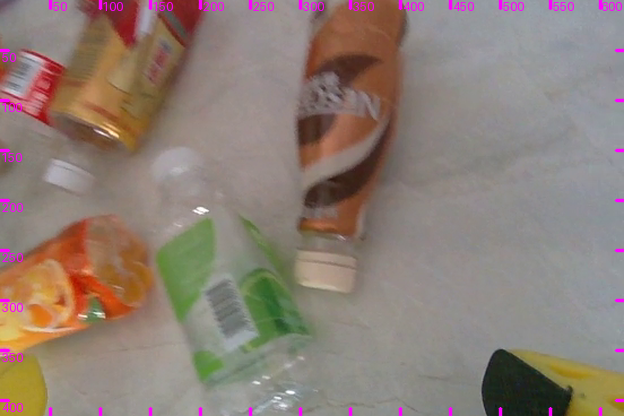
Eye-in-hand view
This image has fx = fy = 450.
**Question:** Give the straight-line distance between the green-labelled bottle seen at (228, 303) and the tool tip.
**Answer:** about 119 mm

